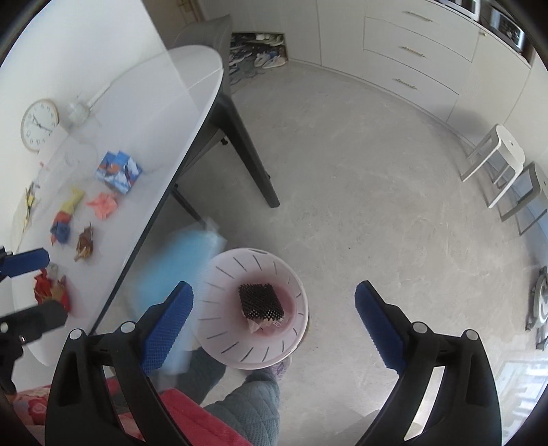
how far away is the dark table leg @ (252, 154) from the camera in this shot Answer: About 64.8 centimetres from the camera.
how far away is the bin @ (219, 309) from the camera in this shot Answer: About 48.2 centimetres from the camera.
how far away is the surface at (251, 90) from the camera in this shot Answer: About 142.1 centimetres from the camera.
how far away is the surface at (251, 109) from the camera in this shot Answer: About 131.2 centimetres from the camera.
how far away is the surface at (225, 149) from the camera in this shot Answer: About 119.2 centimetres from the camera.
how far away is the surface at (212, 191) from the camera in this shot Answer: About 108.1 centimetres from the camera.
